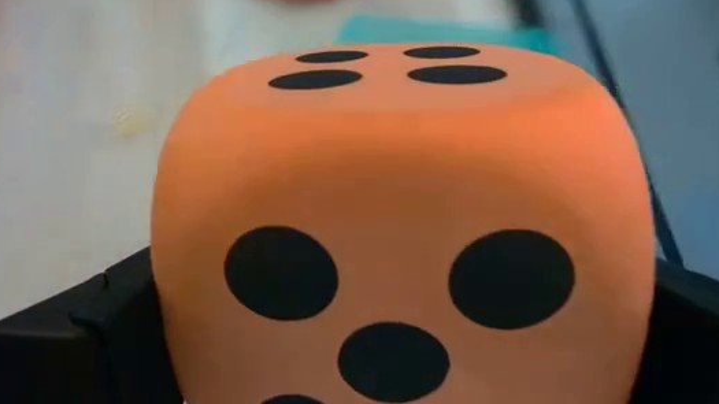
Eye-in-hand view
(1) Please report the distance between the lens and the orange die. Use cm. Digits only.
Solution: 6.2
